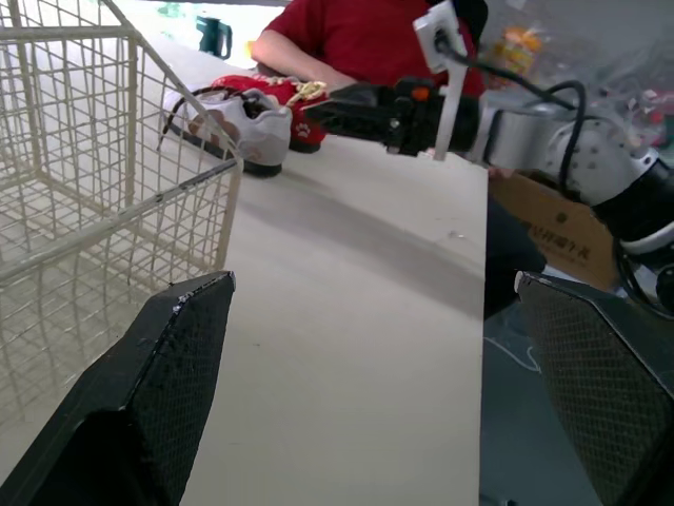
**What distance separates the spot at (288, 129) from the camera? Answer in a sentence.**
The spot at (288, 129) sits 399 millimeters from the camera.

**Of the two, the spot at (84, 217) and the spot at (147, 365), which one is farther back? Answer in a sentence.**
When the spot at (84, 217) and the spot at (147, 365) are compared by camera distance, the farther is the spot at (84, 217).

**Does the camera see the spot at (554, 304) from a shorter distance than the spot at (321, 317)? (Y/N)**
Y

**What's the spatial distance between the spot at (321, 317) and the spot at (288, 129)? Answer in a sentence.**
In the real scene, the spot at (321, 317) and the spot at (288, 129) are separated by 203 millimeters, point to point.

